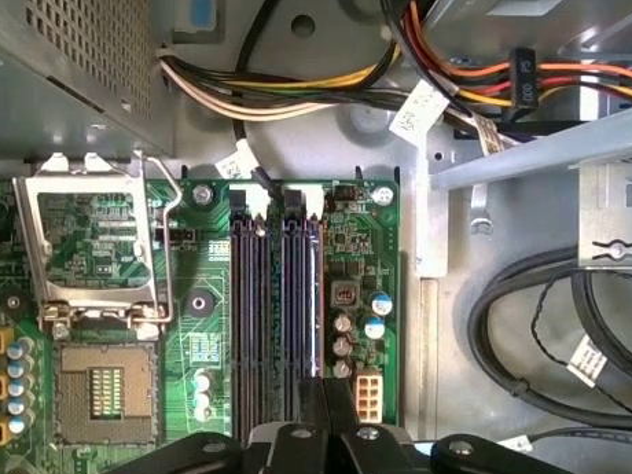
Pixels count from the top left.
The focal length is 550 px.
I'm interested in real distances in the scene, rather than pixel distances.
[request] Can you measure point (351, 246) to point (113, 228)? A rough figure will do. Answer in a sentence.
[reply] My estimate is 4 inches.
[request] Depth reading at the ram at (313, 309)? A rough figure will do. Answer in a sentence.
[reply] Its depth is about 8 inches.
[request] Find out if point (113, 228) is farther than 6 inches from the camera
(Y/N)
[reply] Y.
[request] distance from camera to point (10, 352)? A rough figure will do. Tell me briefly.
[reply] Estimated at 8 inches.
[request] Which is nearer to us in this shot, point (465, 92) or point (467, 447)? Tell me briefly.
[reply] Point (467, 447), I think.
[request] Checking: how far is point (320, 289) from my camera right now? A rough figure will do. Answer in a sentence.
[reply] It's 8 inches away.
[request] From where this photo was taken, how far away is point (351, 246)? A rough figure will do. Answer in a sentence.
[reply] It's about 9 inches away.
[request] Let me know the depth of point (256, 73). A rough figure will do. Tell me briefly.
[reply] Close to 8 inches.
